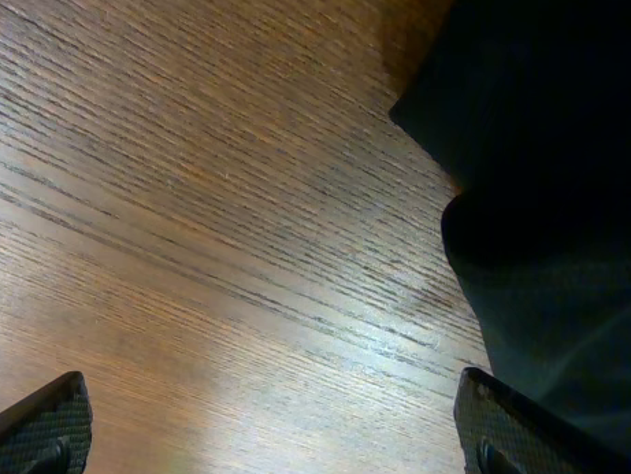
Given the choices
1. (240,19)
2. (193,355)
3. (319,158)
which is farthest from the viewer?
(193,355)

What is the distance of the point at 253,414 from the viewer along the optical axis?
0.190 m

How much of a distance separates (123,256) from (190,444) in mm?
116

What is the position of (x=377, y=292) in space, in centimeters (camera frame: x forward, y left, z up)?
(14.5, -1.9, -1.8)

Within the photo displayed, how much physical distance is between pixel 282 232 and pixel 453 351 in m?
0.078

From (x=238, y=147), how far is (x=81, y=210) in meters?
0.053

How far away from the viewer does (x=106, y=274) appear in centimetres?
14.1

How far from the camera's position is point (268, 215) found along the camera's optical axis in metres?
0.127

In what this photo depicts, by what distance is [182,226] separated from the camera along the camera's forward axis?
129mm

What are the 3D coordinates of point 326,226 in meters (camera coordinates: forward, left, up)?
(0.129, -0.003, 0.003)

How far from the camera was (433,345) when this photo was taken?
160 mm

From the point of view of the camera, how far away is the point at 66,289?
0.146 metres

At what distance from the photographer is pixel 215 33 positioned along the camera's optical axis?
0.319 feet

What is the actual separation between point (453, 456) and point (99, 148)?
0.195 m

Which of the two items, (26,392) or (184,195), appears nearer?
(184,195)

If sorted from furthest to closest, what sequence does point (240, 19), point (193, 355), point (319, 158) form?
point (193, 355) → point (319, 158) → point (240, 19)

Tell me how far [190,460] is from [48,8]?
0.672 feet

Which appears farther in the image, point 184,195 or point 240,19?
point 184,195

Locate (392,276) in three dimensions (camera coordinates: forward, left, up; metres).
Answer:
(0.140, -0.023, -0.012)

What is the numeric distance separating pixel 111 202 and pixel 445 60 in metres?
0.095

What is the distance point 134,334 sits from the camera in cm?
15.9

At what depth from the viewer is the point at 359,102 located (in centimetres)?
10.7

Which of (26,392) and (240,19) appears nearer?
(240,19)
